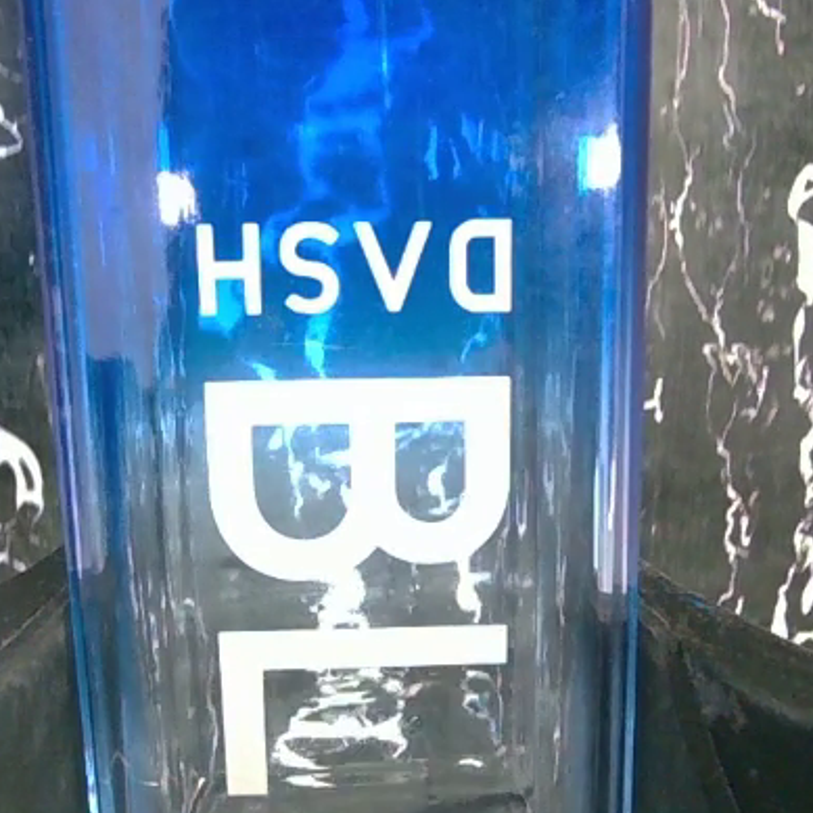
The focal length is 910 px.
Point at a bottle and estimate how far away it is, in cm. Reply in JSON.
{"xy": [339, 76], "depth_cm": 8.1}
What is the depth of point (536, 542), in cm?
8.9
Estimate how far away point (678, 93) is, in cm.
31.4
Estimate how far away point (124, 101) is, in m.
0.081
